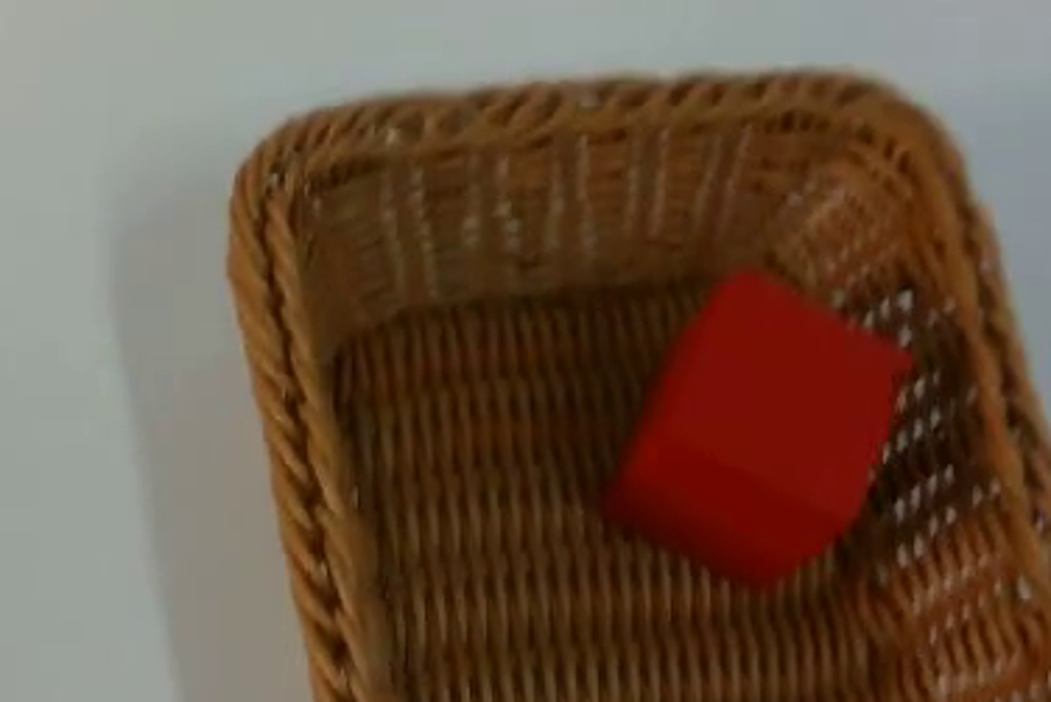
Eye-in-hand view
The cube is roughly 54 millimeters across.
